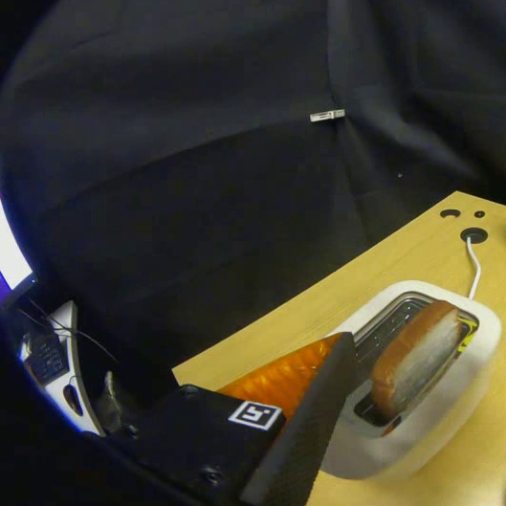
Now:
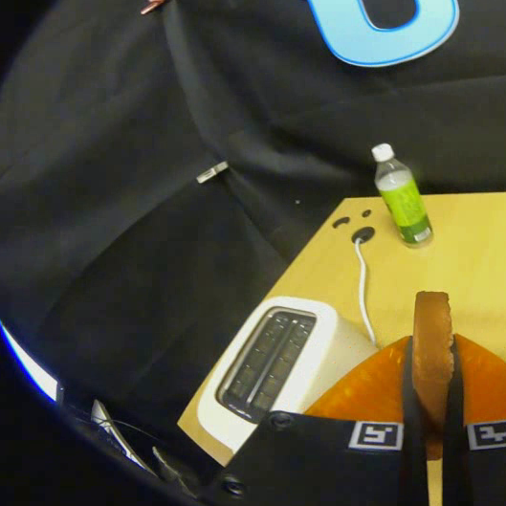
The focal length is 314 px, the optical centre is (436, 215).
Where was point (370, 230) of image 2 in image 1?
[482, 232]
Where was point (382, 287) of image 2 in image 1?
[490, 294]
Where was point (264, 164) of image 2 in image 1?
[384, 126]
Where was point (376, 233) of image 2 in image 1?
[488, 238]
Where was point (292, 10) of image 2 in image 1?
out of view
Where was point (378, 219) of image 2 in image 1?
[492, 224]
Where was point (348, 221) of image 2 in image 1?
[458, 215]
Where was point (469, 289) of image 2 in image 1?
out of view
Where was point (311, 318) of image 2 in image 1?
[474, 325]
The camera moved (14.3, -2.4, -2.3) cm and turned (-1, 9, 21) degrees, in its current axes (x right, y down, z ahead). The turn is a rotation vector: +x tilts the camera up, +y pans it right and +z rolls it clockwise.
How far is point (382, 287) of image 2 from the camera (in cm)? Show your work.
In image 1: (490, 294)
Lens distortion: too large to triangulate
Depth ≈ 50.1 cm
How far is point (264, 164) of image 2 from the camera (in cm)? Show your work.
In image 1: (384, 126)
Lens distortion: too large to triangulate
Depth ≈ 78.6 cm
